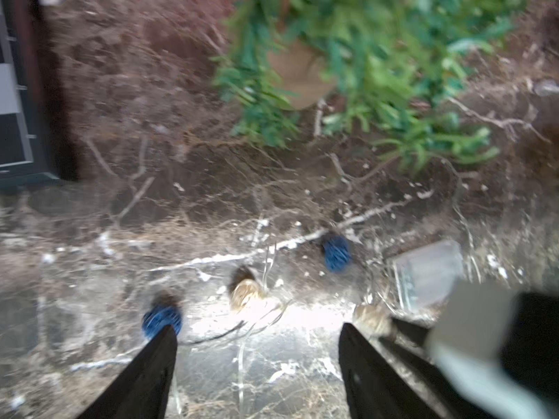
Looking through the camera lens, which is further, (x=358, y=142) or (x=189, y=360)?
(x=358, y=142)

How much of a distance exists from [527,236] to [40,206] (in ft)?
1.721

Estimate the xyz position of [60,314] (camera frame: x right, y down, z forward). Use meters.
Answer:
(-0.177, 0.080, 0.174)

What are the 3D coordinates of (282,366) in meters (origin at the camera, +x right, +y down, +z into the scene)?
(0.002, 0.142, 0.232)

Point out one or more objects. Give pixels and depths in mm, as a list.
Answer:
- blue ball [159,317]: 192 mm

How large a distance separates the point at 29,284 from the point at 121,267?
0.220ft

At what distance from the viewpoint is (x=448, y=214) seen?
29.1 centimetres

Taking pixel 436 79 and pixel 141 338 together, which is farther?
pixel 141 338

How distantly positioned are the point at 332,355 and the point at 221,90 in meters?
0.267

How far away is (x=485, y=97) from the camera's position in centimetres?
30.8

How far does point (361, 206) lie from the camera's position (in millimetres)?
257

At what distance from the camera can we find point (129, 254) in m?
0.189

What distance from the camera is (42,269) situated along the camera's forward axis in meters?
0.170

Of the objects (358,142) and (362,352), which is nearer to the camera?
(362,352)

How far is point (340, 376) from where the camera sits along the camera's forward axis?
0.251 metres

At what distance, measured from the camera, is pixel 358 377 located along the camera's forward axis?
0.273 ft

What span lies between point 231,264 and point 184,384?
10.6cm

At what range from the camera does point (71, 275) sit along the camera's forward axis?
0.578 feet
